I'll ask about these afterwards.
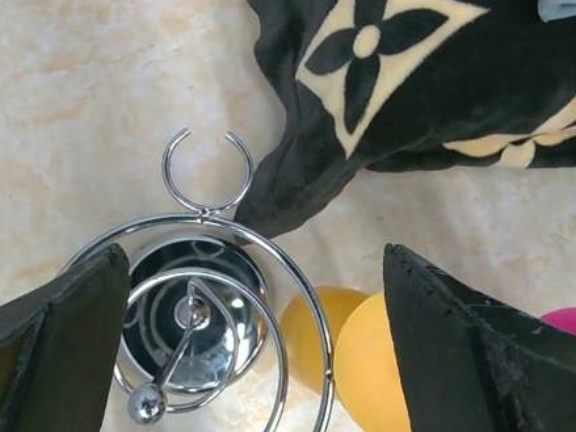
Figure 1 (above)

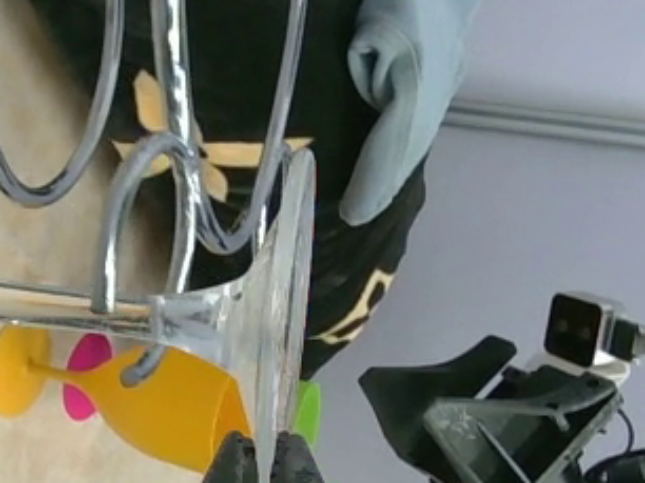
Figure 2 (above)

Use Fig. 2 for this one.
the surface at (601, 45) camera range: 98.1 cm
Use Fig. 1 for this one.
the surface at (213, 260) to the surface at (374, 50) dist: 22.8 cm
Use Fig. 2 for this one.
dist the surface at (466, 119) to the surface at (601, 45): 21.7 cm
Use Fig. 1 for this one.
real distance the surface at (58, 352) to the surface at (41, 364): 0.7 cm
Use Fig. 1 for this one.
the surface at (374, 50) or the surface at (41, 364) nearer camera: The surface at (41, 364)
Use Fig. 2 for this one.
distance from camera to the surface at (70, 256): 60.7 cm
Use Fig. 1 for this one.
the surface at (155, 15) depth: 50.9 cm
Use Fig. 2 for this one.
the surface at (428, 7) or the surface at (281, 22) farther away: The surface at (428, 7)
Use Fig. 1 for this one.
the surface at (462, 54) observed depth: 36.2 cm
